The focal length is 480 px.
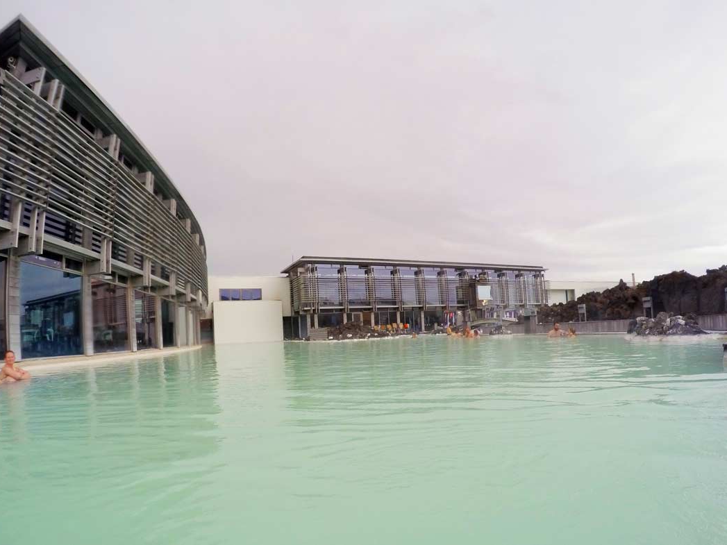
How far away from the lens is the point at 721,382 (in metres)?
6.59

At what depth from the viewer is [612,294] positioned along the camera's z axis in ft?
109

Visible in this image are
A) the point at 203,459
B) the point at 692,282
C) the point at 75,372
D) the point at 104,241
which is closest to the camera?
the point at 203,459

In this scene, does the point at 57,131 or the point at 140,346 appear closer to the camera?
the point at 57,131

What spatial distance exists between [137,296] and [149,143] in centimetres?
891

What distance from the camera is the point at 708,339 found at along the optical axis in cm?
1682

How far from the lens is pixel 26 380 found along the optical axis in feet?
36.7

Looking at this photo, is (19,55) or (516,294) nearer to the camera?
(19,55)

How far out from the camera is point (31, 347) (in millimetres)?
15955

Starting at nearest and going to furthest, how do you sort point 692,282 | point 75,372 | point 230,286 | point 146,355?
point 75,372
point 146,355
point 692,282
point 230,286

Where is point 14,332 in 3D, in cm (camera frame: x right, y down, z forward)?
(-1073, 186, 1466)

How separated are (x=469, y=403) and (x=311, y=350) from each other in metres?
19.3

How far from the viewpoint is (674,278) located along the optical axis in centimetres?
2734

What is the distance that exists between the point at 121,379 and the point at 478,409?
342 inches

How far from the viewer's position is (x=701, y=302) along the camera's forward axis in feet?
85.7

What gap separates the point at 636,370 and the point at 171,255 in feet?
83.7

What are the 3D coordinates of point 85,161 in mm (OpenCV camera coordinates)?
(-10070, -4027, 17308)

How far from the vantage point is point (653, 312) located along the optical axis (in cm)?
2852

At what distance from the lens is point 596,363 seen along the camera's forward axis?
10.3 metres

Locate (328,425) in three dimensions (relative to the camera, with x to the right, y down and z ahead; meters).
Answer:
(-0.35, 1.54, 4.80)

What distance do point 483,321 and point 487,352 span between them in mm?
27930

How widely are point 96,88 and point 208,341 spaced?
106 ft

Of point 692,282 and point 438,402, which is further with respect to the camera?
point 692,282
